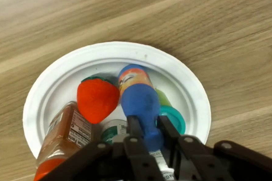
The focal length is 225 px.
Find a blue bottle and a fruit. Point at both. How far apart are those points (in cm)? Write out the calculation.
Blue bottle: at (141, 102), depth ≈ 17.5 cm
Fruit: at (97, 100), depth ≈ 22.0 cm
Offset in the image plane ≈ 3.6 cm
Depth offset = 22.0 - 17.5 = 4.5 cm
Total distance = √(offset in the image plane² + depth offset²) = √(3.6² + 4.5²) = 5.8 cm
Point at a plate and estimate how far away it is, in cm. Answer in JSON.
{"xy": [112, 51], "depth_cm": 21.9}
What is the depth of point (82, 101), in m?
0.226
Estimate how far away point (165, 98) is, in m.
0.256
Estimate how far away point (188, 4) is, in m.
0.217
